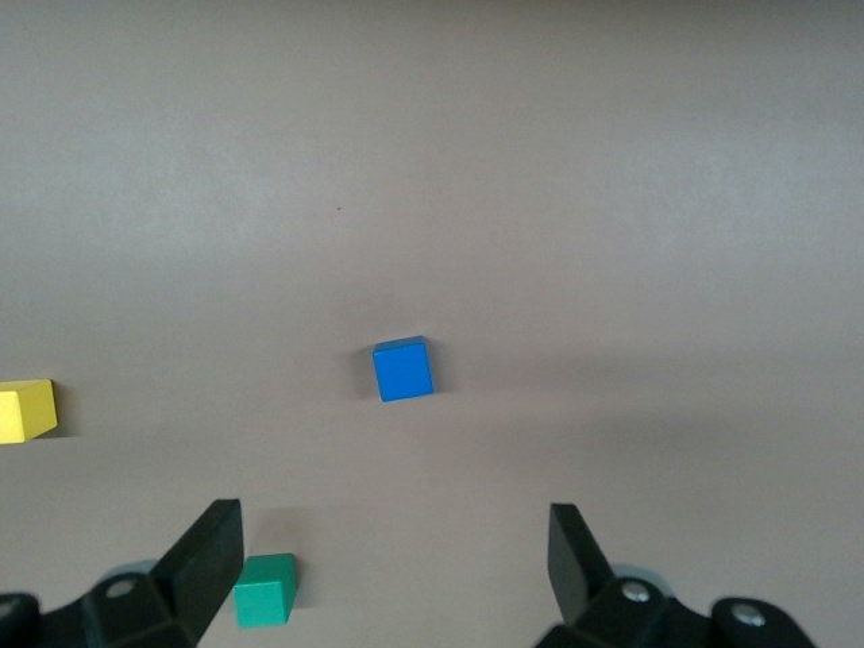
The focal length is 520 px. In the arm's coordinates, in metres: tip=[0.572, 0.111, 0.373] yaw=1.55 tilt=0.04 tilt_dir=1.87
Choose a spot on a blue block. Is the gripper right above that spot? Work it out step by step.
Blue block: pixel (402, 371)
Where the gripper would land: (406, 353)
Offset right in the picture ≈ -0.004 m
Offset up in the picture ≈ -0.017 m
Picture right, in the arm's axes = (cos(yaw), sin(yaw)) = (cos(1.55), sin(1.55)) = (0.021, 1.000)
Picture up, in the arm's axes = (-sin(yaw), cos(yaw)) = (-1.000, 0.021)
Move = offset right · picture right + offset up · picture up = -0.004 · (0.021, 1.000) + (-0.017) · (-1.000, 0.021) = (0.017, -0.004) m
Target = tip + move = (0.572, 0.111) + (0.017, -0.004) = (0.589, 0.107) m
Length of the move = √(0.017² + (-0.004)²) = 0.017 m
Lined up (within 0.02 m)? 0.017 < 0.02, so yes
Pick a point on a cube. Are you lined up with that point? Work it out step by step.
Cube: pixel (265, 590)
Where the gripper would land: (406, 353)
Offset right in the picture ≈ -0.146 m
Offset up in the picture ≈ -0.238 m
Picture right, in the arm's axes = (cos(yaw), sin(yaw)) = (cos(1.55), sin(1.55)) = (0.021, 1.000)
Picture up, in the arm's axes = (-sin(yaw), cos(yaw)) = (-1.000, 0.021)
Move = offset right · picture right + offset up · picture up = -0.146 · (0.021, 1.000) + (-0.238) · (-1.000, 0.021) = (0.235, -0.151) m
Target = tip + move = (0.572, 0.111) + (0.235, -0.151) = (0.807, -0.040) m
Length of the move = √(0.235² + (-0.151)²) = 0.279 m
Lined up (within 0.02 m)? 0.279 ≥ 0.02, so no
